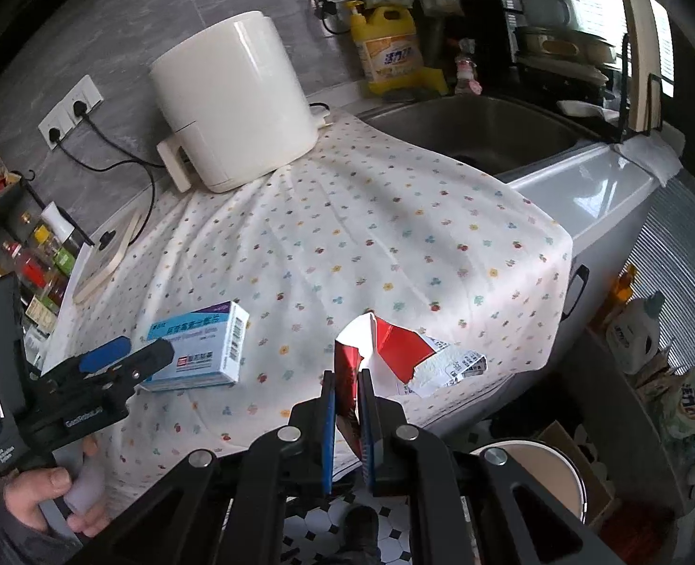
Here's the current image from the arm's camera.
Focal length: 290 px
Q: What is the distance between the camera and the surface at (x=247, y=460)? I need it in cm.
A: 5.8
Q: Of the floral tablecloth at (x=367, y=225) and the torn red-and-white wrapper at (x=391, y=352), which sits deeper in the scene?
A: floral tablecloth
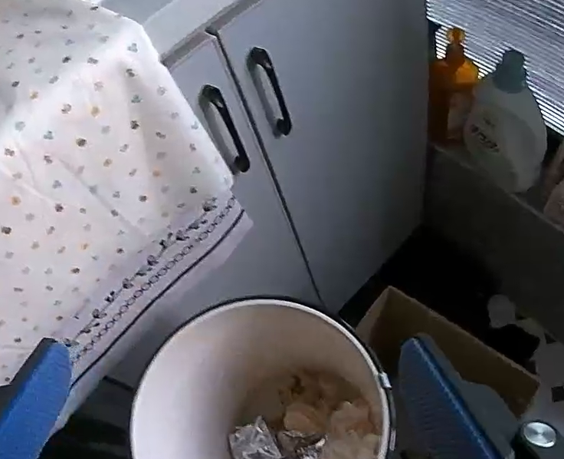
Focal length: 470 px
Q: What is the distance between the camera and the bin at (x=172, y=421)? I need it in cm.
A: 46.2
Q: Of the surface at (x=142, y=229) and the surface at (x=94, y=41), which sits deeper in the scene?
A: surface at (x=142, y=229)
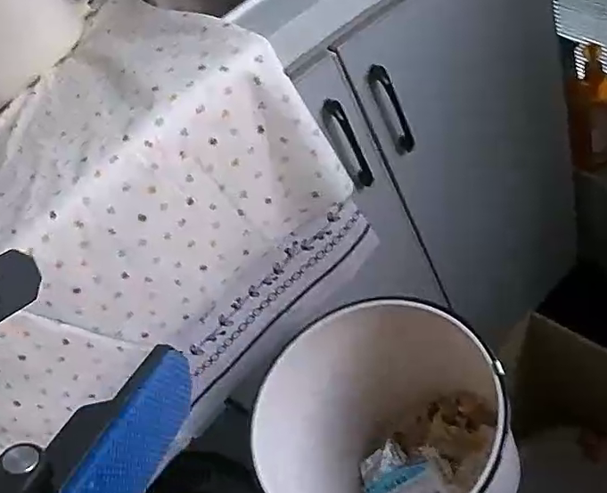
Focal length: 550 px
Q: What is the distance between the camera and the surface at (x=252, y=384)? I need it in cm.
A: 66.1
Q: Of the carton at (x=408, y=481) and the dotted cloth at (x=155, y=184), which sits deeper in the scene?
A: carton
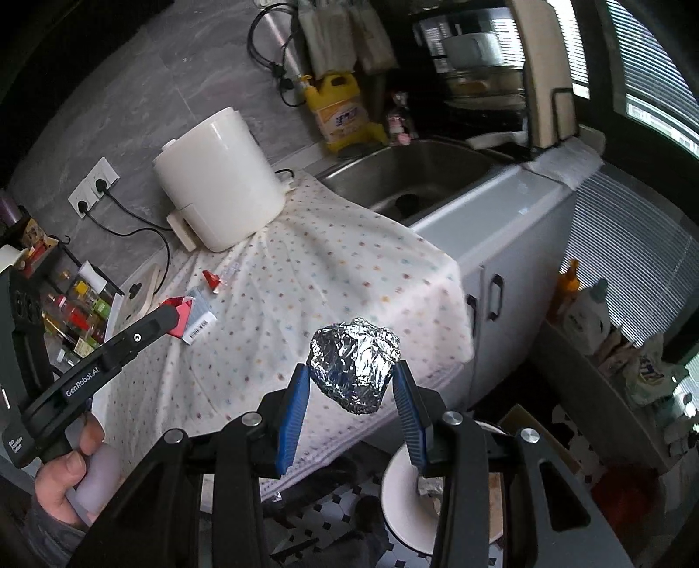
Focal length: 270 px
Q: What is the distance between the camera and the crumpled foil ball at (x=355, y=365)? I need it in cm.
A: 11.1
Q: Of the yellow detergent bottle at (x=339, y=112) and the surface at (x=263, y=195), which sits deeper in the scene?
A: yellow detergent bottle at (x=339, y=112)
